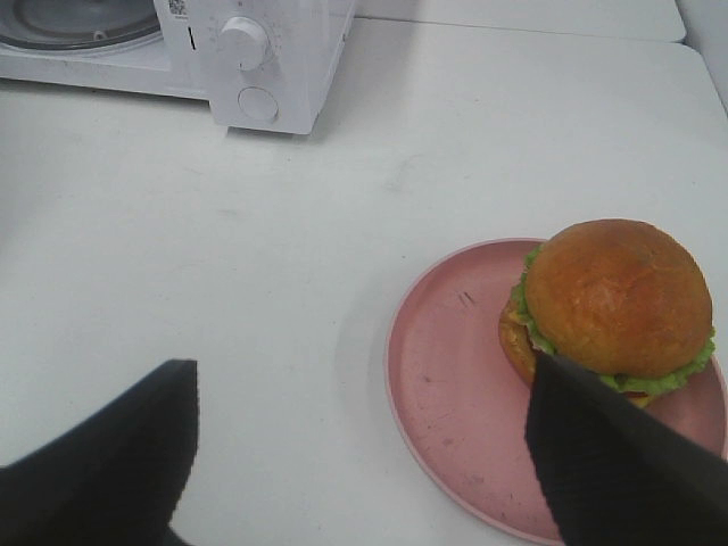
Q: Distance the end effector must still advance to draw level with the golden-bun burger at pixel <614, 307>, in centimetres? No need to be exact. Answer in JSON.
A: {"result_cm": 16}
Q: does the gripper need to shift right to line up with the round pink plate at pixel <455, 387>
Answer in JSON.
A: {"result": true}
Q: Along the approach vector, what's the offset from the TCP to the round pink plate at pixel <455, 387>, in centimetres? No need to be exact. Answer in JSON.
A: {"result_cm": 21}
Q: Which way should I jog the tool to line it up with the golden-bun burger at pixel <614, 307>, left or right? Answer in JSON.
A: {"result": "right"}
